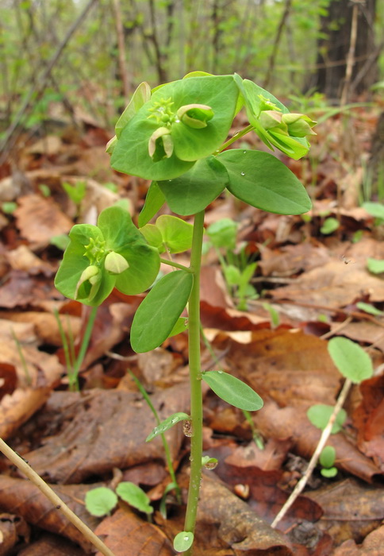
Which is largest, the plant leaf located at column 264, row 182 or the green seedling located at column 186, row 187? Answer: The green seedling.
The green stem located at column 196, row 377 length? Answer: About 13.3 centimeters.
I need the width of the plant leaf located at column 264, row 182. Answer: About 1.8 centimeters.
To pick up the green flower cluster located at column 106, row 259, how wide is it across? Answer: About 3.6 centimeters.
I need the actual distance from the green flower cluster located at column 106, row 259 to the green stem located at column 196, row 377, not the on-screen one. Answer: About 6.2 centimeters.
